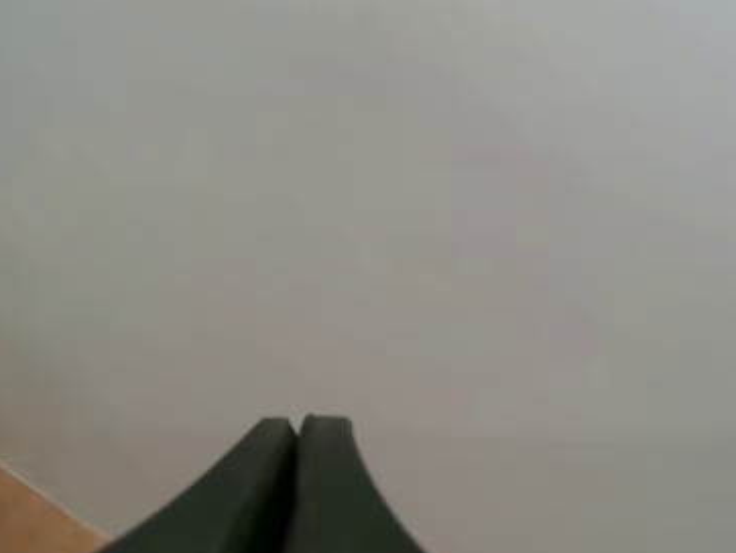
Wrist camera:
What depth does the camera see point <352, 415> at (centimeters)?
About 54.0 centimeters
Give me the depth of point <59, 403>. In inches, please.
About 25.6 inches
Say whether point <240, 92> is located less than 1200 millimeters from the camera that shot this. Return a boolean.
True
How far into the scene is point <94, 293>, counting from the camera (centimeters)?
About 58.6 centimeters
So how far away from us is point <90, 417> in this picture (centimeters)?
About 64.3 centimeters
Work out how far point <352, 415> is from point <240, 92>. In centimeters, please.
About 22.6 centimeters
